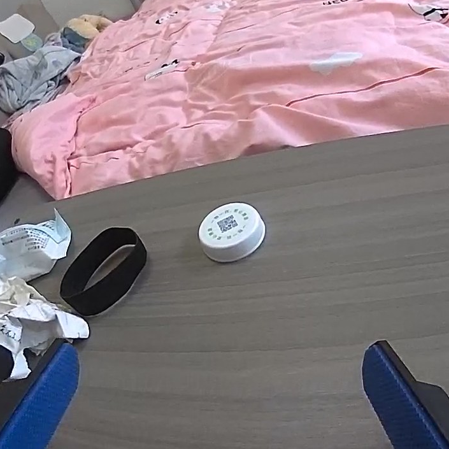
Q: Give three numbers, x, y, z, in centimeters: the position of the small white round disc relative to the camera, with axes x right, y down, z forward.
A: (0.7, -0.5, 23.0)
